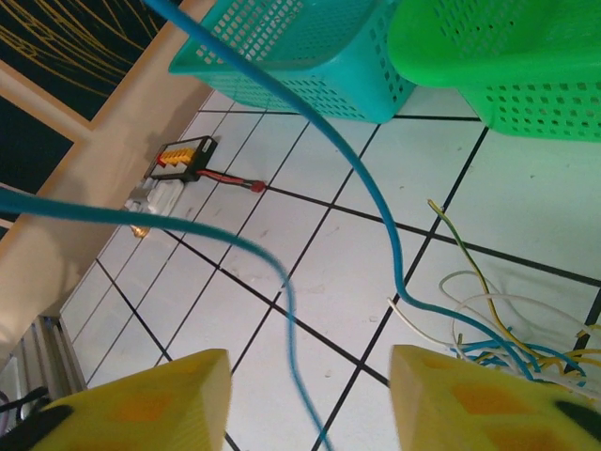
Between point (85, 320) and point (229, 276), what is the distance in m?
0.283

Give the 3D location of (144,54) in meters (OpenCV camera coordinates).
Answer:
(-0.270, -0.304, 0.637)

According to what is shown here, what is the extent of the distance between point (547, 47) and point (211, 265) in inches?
13.78

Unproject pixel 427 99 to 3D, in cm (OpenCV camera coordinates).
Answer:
(11.1, -11.3, 32.1)

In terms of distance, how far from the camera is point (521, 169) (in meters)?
0.240

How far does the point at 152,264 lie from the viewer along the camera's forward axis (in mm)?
476

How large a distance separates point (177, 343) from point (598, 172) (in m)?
0.363

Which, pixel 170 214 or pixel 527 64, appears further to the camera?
pixel 170 214

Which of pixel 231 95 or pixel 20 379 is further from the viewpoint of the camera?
pixel 20 379

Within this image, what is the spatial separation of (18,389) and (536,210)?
0.684m

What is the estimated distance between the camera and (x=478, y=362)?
200 millimetres

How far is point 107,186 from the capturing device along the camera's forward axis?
653mm

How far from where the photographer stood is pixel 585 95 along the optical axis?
0.572 feet

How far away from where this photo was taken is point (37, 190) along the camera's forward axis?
59.0 cm

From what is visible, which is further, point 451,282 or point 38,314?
point 38,314

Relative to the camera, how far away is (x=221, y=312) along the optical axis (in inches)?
13.82

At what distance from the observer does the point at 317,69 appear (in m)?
0.250
